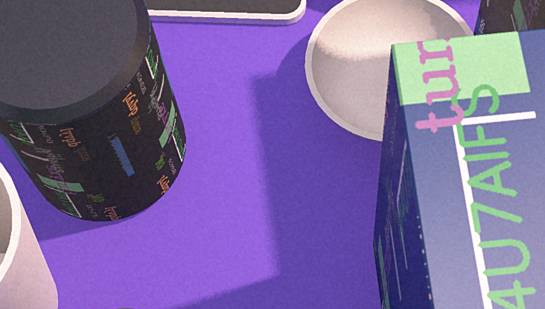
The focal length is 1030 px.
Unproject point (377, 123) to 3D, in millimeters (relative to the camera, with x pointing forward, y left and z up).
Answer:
(478, -49, 14)

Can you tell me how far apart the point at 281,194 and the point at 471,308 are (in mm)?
214

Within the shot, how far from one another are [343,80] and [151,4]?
0.103m

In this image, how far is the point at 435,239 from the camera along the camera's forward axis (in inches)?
10.73

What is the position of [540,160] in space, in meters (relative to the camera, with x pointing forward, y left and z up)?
(0.280, -0.073, -0.002)

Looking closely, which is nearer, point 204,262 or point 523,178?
point 523,178

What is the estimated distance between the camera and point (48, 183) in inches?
17.08

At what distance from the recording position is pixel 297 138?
48.3 centimetres

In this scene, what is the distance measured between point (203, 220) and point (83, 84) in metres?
0.115

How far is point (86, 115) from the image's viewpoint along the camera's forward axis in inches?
14.78

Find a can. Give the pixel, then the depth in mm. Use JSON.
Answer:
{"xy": [76, 87], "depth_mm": 375}

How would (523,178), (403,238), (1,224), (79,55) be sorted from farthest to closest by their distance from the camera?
(1,224) → (79,55) → (403,238) → (523,178)

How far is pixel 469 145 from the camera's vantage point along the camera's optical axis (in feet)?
0.928

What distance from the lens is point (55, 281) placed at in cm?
46.2

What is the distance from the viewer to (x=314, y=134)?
0.484 metres

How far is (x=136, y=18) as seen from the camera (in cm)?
38.6

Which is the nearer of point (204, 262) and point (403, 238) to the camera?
point (403, 238)
